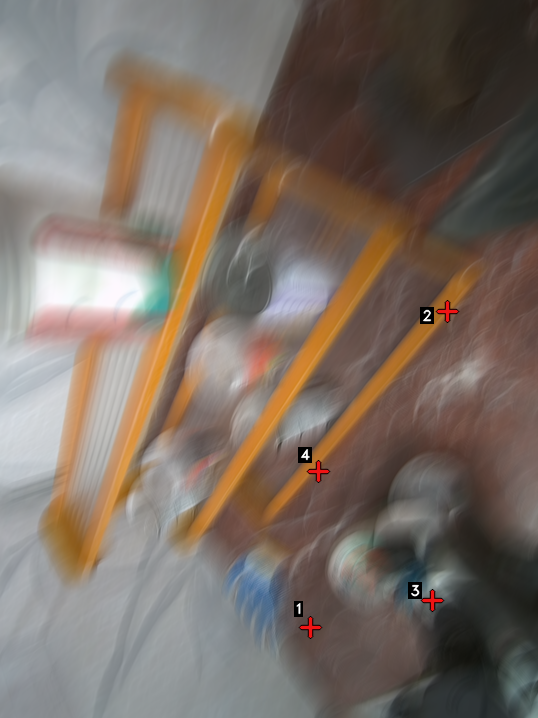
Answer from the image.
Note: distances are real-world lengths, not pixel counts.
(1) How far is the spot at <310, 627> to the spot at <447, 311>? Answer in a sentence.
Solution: The direct distance between the spot at <310, 627> and the spot at <447, 311> works out to 0.608 meters.
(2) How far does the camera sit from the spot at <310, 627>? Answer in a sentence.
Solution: Relative to the camera, the spot at <310, 627> sits at a depth of 0.533 meters.
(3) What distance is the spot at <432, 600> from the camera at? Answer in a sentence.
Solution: The picture puts the spot at <432, 600> at a depth of 0.255 meters.
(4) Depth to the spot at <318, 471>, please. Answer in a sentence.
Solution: Looking through the camera, the spot at <318, 471> is about 0.495 meters away.
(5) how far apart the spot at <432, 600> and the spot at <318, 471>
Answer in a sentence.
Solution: Taking depth into account, the spot at <432, 600> and the spot at <318, 471> are 0.249 meters apart.
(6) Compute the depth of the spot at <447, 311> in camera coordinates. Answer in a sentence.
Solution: Measured from the camera, the spot at <447, 311> is 0.349 meters away.
